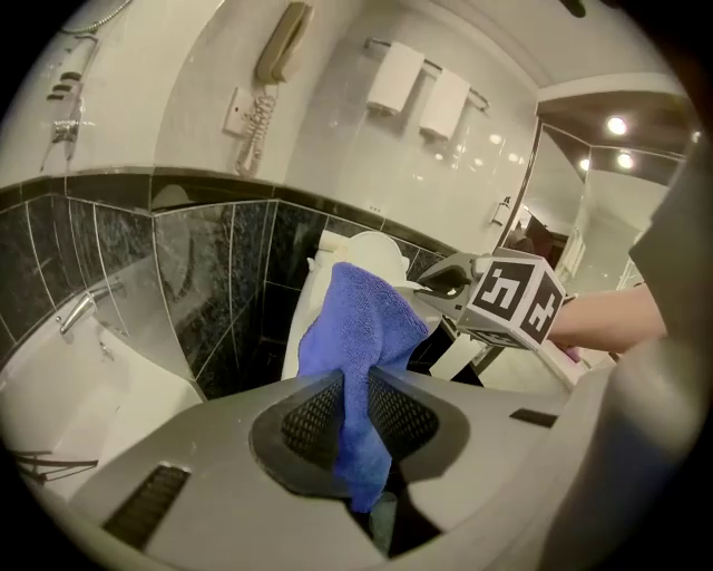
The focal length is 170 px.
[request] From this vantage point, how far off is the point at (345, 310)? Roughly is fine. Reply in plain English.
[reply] From the lens, the point at (345, 310) is about 10 centimeters away.
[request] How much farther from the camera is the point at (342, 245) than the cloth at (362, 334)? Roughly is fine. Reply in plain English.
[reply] Compared with the cloth at (362, 334), the point at (342, 245) is farther from the lens by 45 centimeters.
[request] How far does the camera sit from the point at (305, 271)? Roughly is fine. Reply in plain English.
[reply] The range from the camera to the point at (305, 271) is 80 centimeters.
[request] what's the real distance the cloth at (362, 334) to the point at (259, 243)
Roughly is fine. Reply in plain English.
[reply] Measured in 3D, the distance from the cloth at (362, 334) to the point at (259, 243) is 63 centimeters.
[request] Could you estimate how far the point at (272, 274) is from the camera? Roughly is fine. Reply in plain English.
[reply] Relative to the camera, the point at (272, 274) sits at a depth of 80 centimeters.
